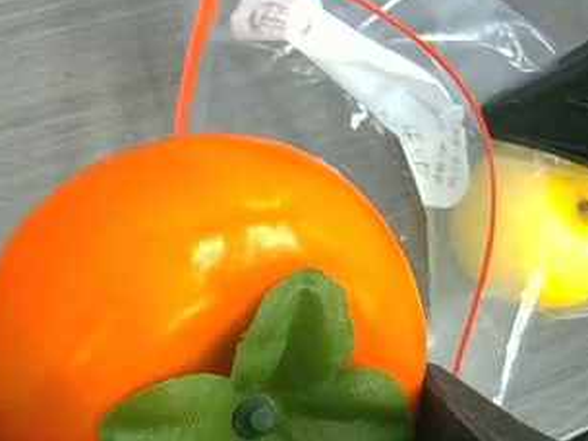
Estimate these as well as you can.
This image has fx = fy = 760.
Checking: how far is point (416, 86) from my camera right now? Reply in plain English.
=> The camera sees point (416, 86) at a depth of 30.5 cm.
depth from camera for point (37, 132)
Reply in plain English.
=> From the look of it, point (37, 132) is 32.5 cm from the camera.
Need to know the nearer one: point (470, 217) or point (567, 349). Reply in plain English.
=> Comparing point (470, 217) with point (567, 349), the nearer to the camera is point (470, 217).
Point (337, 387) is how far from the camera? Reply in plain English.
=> Point (337, 387) sits 11.6 cm from the camera.
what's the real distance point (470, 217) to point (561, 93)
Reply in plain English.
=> The segment joining point (470, 217) and point (561, 93) has a length of 6.6 cm.
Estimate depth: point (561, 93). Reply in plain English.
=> The z-distance from the camera to point (561, 93) is 31.4 cm.
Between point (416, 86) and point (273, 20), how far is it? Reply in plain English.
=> Measured point to point, point (273, 20) and point (416, 86) are 6.2 cm apart.
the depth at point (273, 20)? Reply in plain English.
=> Point (273, 20) sits 28.5 cm from the camera.
